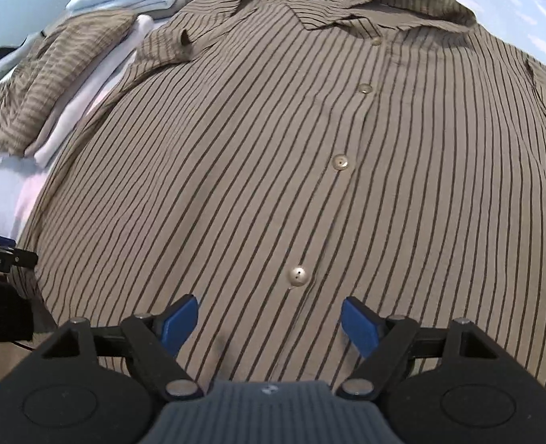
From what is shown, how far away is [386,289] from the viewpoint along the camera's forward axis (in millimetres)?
186

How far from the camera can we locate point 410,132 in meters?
0.239

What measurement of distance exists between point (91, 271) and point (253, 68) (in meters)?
0.265

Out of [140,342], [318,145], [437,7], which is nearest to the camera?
[140,342]

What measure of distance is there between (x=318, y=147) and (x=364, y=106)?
0.220ft

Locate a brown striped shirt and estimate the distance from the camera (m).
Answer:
(316,153), 0.239 m

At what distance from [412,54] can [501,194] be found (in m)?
0.197

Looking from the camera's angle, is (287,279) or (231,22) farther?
(231,22)

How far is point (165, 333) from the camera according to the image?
0.285 feet

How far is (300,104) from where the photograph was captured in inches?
10.63

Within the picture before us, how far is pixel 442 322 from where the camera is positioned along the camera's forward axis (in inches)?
6.70

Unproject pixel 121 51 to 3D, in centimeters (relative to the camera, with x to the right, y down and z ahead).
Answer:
(-22.6, -25.8, 35.5)

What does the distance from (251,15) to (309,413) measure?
0.463 metres

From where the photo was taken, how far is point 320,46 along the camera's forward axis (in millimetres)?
311

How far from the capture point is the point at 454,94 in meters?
0.253

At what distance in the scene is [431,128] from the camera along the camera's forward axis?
238 mm

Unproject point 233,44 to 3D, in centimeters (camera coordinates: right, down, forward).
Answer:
(-4.9, -22.4, 32.8)

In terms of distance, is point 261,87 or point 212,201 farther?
point 261,87
